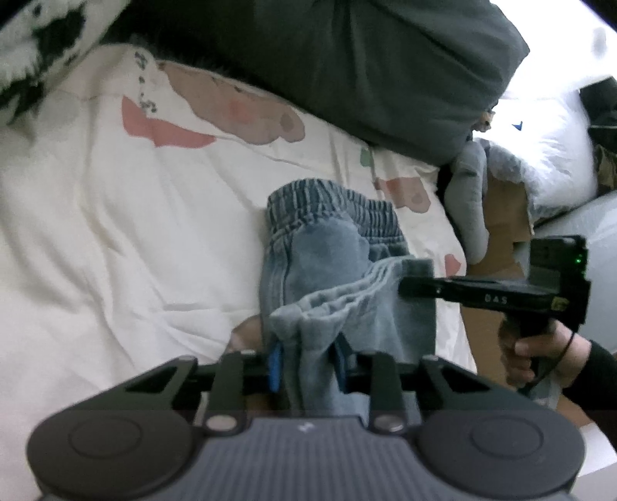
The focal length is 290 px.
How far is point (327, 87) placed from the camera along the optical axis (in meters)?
0.345

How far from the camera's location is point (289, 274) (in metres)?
0.197

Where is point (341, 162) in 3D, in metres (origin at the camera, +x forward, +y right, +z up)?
(0.385, 0.048, 0.157)

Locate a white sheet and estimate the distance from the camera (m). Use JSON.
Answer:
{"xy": [116, 239], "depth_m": 0.138}

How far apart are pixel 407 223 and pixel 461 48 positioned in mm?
331

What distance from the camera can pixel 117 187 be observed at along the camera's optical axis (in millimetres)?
145

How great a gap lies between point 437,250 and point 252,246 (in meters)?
0.399

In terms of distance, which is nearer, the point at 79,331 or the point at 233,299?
the point at 79,331

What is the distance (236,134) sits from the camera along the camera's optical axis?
252 mm

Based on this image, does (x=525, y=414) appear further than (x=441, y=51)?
No

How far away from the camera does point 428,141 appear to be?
47.3cm

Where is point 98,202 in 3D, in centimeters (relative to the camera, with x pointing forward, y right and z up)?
(13.4, -12.2, 4.2)

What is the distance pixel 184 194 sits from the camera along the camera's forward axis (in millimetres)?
188

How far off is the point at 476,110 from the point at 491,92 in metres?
0.054

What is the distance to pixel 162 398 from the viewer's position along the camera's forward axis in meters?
0.067

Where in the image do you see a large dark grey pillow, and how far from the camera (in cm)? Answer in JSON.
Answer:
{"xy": [366, 69], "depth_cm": 33.2}

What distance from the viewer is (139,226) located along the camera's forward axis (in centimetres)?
15.3

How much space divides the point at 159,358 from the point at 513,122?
3.292ft

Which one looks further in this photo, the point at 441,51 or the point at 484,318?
the point at 484,318
